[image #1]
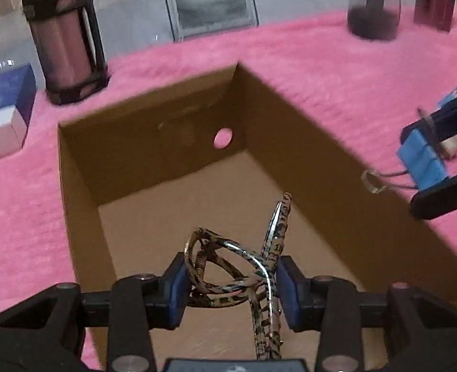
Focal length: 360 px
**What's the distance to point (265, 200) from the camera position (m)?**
About 0.408 m from the camera.

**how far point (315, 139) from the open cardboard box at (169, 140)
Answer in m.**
Roughly 0.175 m.

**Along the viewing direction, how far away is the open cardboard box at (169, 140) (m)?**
Around 0.404 m.

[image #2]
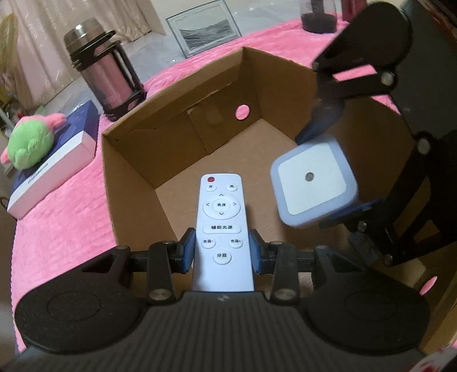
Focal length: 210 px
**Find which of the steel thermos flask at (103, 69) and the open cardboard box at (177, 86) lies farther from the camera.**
The steel thermos flask is further away.

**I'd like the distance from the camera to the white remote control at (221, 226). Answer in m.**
Close to 0.161 m.

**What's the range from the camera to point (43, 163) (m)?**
Depth: 0.410 m.

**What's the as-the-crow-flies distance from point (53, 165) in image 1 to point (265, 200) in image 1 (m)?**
approx 0.322 m

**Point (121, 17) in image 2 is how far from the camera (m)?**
1.224 m from the camera.

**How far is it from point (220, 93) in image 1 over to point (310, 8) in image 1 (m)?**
Looks like 0.645 m.

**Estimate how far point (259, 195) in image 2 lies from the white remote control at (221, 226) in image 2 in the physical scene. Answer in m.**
I get 0.112 m.

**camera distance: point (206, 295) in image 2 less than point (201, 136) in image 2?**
Yep.

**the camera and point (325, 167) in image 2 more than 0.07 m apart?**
Yep.

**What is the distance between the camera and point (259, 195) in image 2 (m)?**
About 0.262 m.

